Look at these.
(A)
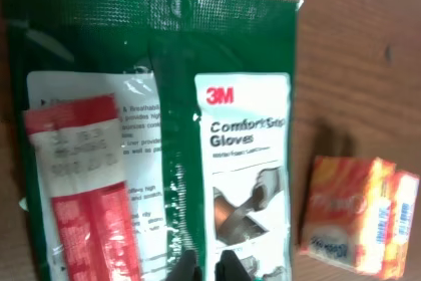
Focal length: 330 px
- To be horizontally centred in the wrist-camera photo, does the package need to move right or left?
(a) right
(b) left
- a
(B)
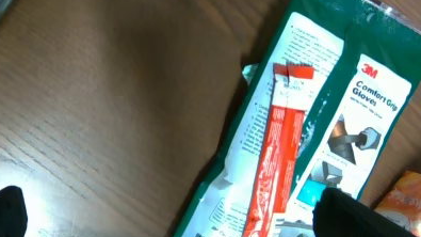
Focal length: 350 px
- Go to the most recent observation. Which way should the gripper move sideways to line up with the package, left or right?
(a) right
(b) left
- a
